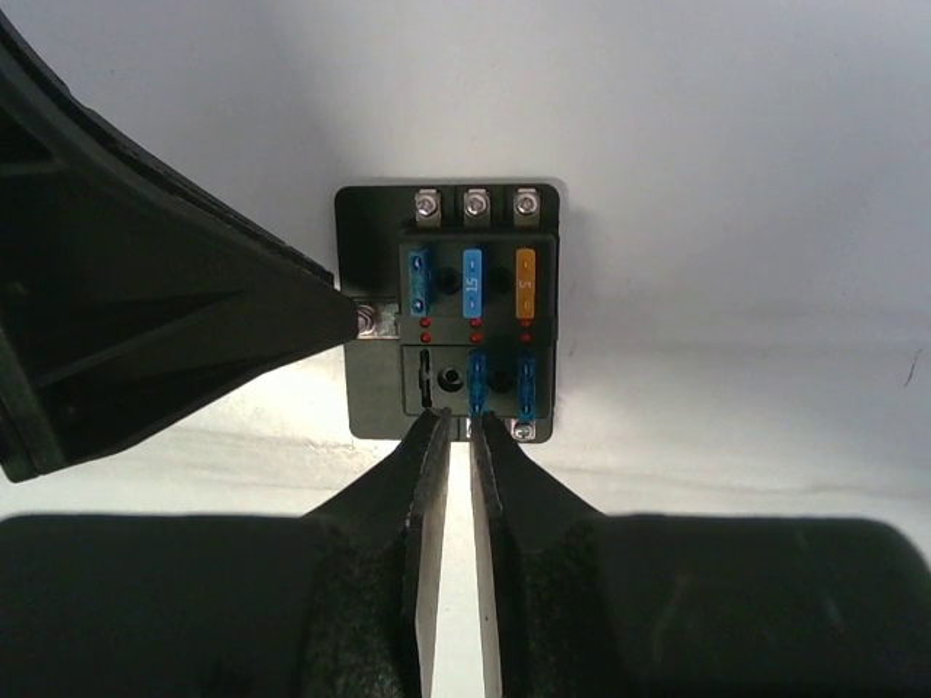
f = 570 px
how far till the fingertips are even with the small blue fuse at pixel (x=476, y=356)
I'd say 2.6 centimetres.
